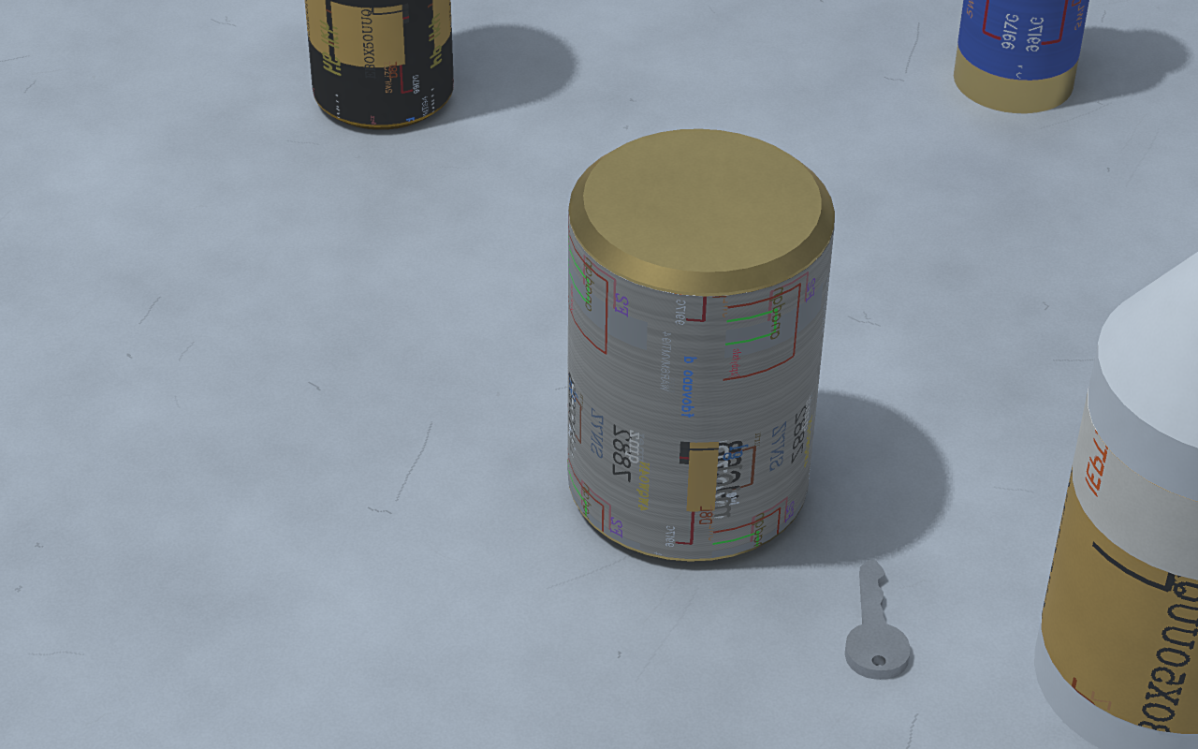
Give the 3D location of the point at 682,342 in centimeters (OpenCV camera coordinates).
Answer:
(2.3, -0.9, 61.4)

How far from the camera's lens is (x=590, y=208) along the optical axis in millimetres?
623

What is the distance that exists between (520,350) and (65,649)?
0.183 m

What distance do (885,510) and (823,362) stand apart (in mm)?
70

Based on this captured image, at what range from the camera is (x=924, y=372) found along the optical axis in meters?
0.741

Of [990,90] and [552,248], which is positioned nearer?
[552,248]

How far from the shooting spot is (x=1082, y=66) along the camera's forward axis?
0.877 m

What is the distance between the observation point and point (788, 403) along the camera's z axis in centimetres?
64.2

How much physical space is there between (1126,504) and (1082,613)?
0.046m

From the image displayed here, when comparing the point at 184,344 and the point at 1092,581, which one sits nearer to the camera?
the point at 1092,581

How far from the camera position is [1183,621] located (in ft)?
1.905

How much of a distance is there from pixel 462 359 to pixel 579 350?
0.349ft

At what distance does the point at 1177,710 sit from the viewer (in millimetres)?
602

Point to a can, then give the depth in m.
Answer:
(694, 341), 0.613 m

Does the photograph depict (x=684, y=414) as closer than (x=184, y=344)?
Yes

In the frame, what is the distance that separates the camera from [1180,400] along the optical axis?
1.791 ft

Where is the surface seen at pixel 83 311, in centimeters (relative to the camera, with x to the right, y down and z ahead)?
(-17.3, -2.1, 75.9)

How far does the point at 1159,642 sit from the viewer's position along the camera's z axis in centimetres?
58.8
